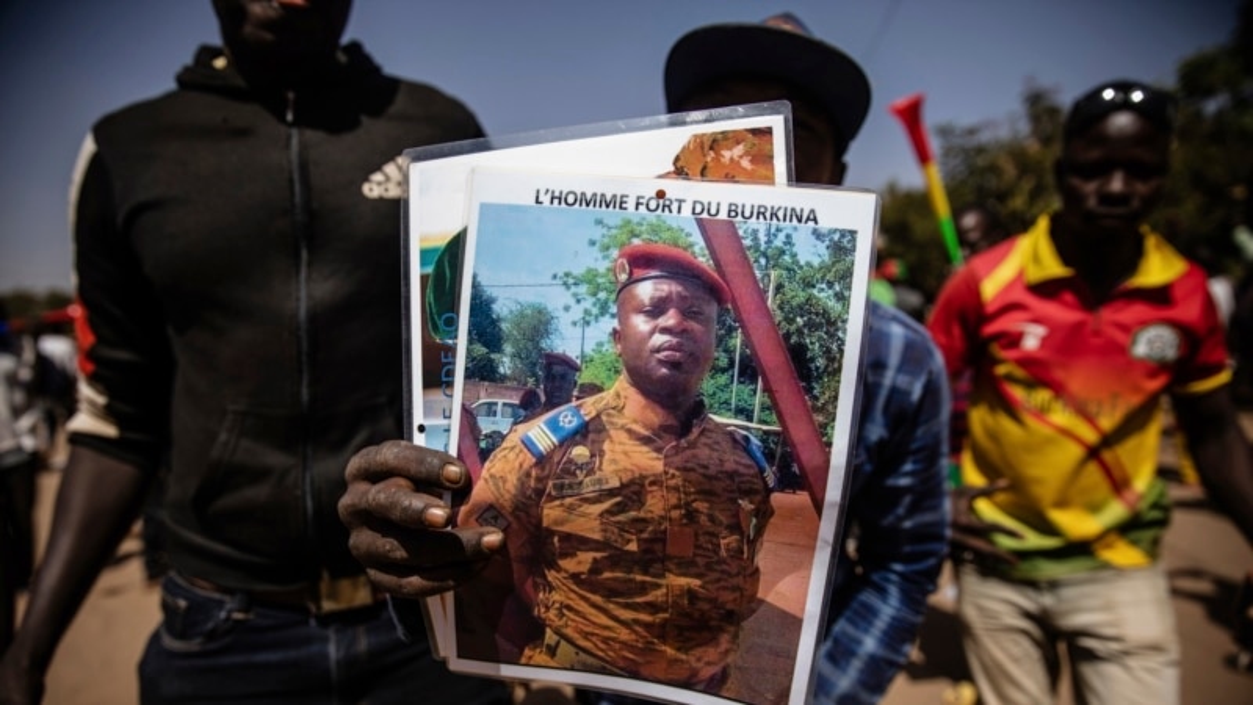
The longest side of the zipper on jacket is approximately 0.57 m.
